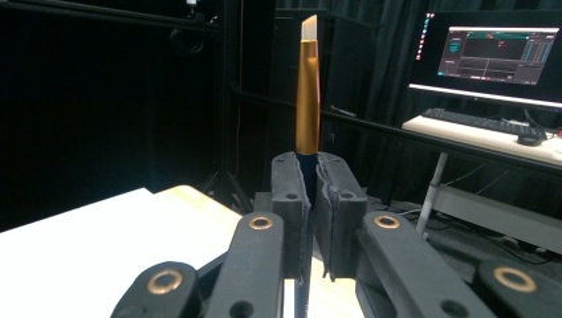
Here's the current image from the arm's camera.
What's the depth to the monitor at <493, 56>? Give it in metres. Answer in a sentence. In camera coordinates, the monitor at <493, 56> has a depth of 1.200m.
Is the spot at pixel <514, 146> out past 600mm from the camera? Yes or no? yes
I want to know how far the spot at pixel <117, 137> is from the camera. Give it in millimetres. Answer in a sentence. The distance between the lens and the spot at pixel <117, 137> is 1275mm.
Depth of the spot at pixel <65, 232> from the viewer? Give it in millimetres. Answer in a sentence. From the lens, the spot at pixel <65, 232> is about 461mm away.
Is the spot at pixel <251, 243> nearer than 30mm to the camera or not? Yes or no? no
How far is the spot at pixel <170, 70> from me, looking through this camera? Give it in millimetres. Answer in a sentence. The camera is separated from the spot at pixel <170, 70> by 1342mm.
